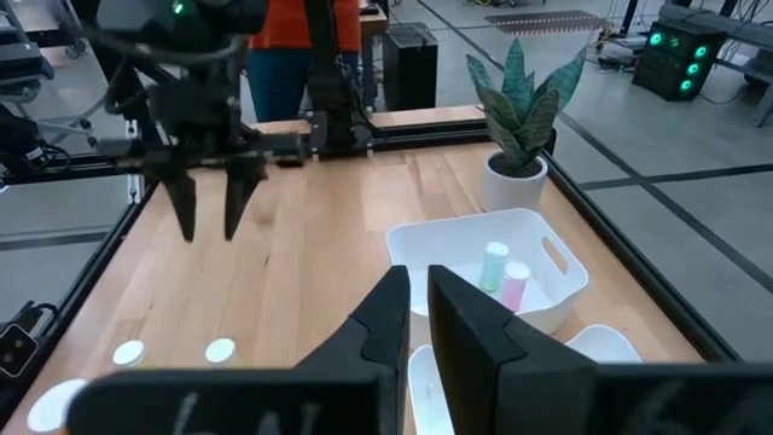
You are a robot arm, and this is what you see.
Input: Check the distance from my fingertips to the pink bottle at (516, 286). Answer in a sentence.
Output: Distance is 35.5 cm.
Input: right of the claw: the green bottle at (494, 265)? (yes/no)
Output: Yes.
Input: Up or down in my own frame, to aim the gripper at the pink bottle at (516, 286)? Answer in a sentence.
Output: For pointing at the pink bottle at (516, 286), the required vertical shift in the end effector's frame is down.
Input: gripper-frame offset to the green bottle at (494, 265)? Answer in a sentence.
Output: You'd move 11.8 cm to the right, 16.0 cm down and 31.2 cm forward.
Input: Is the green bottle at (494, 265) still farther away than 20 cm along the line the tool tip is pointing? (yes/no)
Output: Yes.
